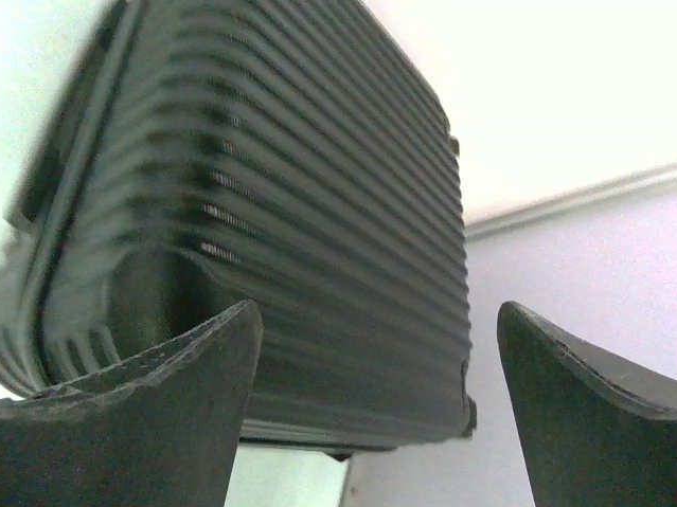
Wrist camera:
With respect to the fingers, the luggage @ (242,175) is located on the left.
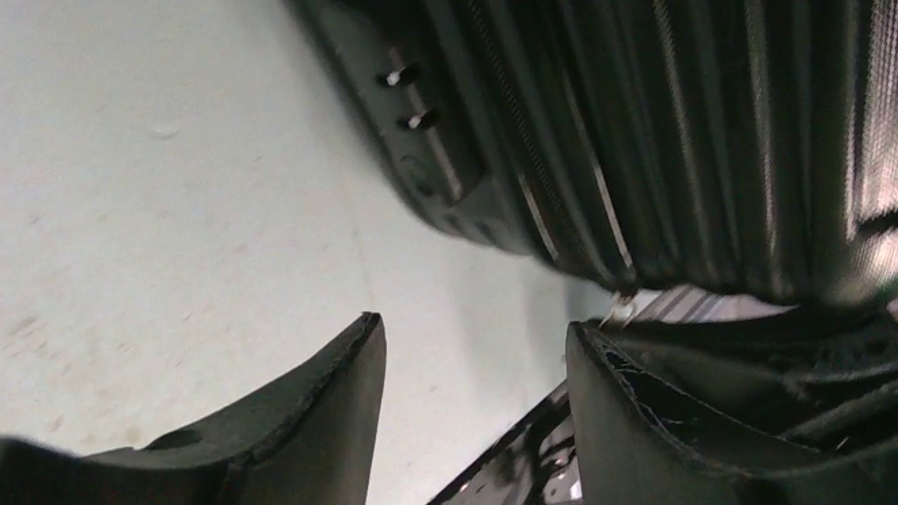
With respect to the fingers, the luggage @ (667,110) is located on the right.
